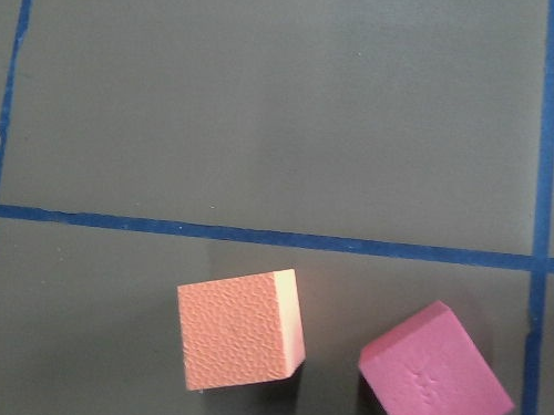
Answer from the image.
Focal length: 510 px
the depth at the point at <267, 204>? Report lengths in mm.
Around 368 millimeters.

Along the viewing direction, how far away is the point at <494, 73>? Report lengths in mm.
Around 346 millimeters.

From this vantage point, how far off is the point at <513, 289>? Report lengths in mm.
Around 337 millimeters.

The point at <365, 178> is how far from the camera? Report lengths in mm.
Around 358 millimeters.

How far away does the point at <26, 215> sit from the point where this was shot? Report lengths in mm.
Around 399 millimeters.

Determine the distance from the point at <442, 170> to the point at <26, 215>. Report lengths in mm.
Around 310 millimeters.

